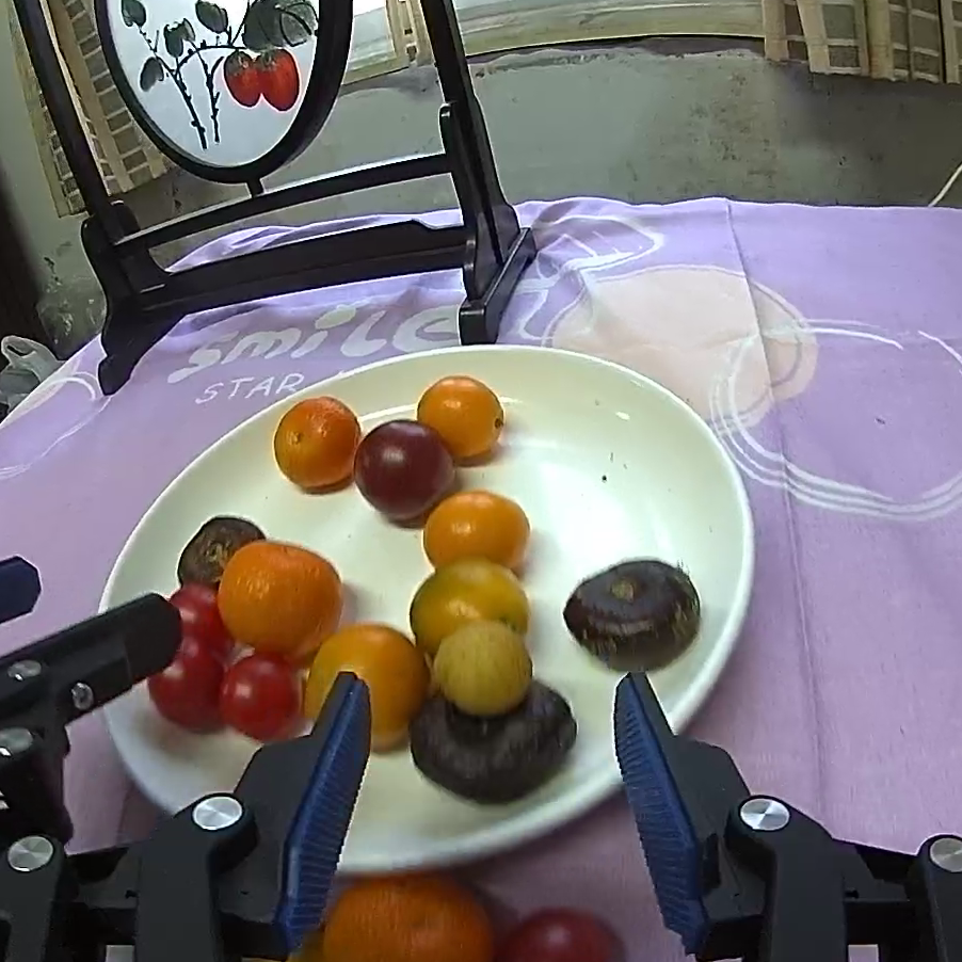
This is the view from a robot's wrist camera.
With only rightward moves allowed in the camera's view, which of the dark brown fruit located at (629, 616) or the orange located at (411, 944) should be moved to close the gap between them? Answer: the orange
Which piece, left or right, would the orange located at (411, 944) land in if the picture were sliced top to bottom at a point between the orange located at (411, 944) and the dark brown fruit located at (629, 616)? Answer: left
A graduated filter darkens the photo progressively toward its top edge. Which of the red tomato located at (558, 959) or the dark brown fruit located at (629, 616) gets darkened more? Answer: the dark brown fruit
